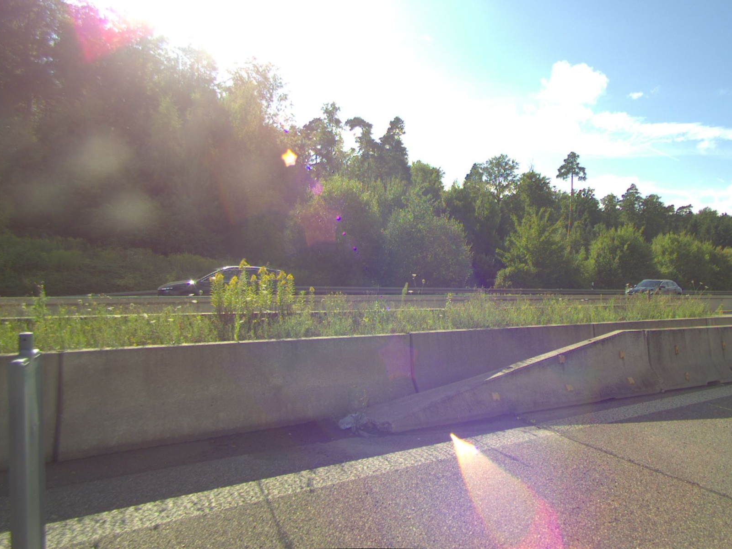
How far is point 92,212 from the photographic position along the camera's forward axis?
34198 mm

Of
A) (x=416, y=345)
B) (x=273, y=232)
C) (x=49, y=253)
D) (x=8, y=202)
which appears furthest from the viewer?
(x=273, y=232)

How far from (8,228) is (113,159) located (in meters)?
9.91

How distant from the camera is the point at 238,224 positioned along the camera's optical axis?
147 feet

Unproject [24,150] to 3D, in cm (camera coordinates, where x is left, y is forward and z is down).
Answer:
(2787, 3724, -971)

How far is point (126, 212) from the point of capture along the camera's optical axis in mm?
31280

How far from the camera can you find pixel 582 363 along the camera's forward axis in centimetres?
583

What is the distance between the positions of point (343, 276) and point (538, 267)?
56.4 ft

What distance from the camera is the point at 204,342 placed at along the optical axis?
4329mm

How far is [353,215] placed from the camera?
27875 millimetres

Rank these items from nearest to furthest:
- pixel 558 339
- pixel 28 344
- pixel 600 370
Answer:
pixel 28 344 → pixel 600 370 → pixel 558 339

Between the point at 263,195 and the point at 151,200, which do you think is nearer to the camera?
the point at 151,200

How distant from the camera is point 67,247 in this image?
25.9 metres

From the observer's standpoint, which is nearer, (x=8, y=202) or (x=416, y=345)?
(x=416, y=345)

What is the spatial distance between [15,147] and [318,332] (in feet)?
145

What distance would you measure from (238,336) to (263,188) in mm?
36893

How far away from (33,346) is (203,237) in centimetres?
3491

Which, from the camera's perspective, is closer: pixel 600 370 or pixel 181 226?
pixel 600 370

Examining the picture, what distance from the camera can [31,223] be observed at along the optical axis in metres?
35.5

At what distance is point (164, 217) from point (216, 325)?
3263cm

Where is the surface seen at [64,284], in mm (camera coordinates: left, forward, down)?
(14479, 21866, 482)

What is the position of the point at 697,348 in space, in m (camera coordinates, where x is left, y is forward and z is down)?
(-5.10, 6.85, 1.10)

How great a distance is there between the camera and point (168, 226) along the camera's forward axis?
111 ft
